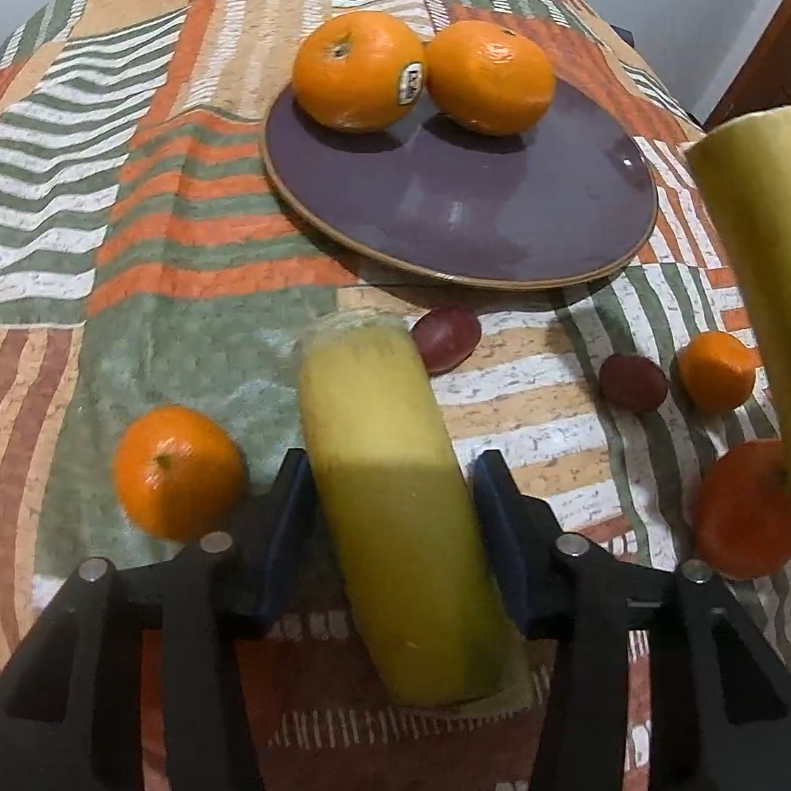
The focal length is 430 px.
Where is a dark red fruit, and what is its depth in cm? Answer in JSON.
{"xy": [448, 338], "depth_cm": 13.5}
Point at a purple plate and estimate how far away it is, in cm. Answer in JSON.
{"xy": [466, 208], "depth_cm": 17.7}
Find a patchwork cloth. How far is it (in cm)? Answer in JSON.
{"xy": [43, 264], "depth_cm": 14.5}
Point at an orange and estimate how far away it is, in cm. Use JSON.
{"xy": [740, 511], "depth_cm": 9.9}
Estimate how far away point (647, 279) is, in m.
0.174
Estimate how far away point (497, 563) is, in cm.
8.6
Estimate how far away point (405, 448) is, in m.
0.099
